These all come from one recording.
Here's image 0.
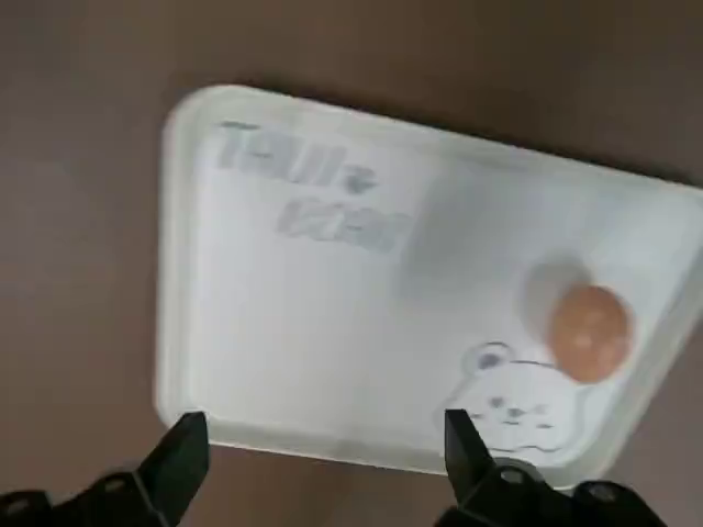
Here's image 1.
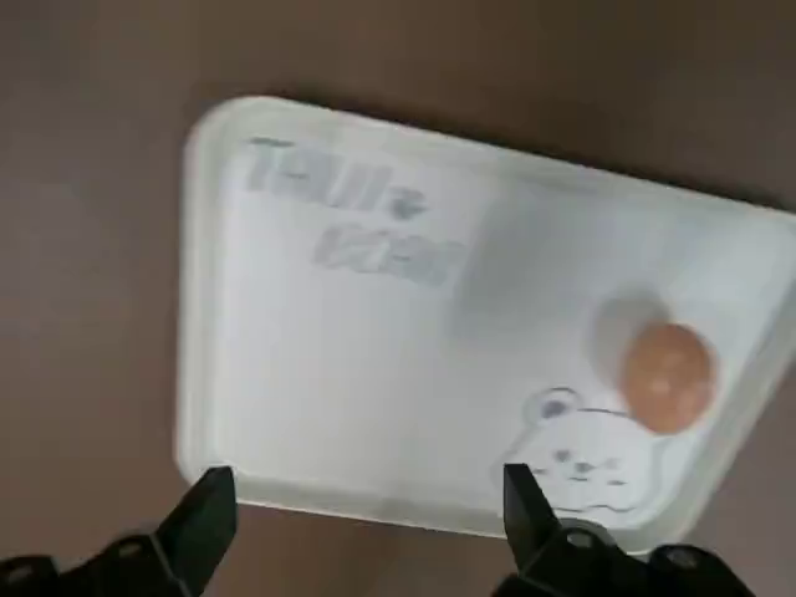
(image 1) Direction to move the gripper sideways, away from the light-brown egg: left.
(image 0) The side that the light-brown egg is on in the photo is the right.
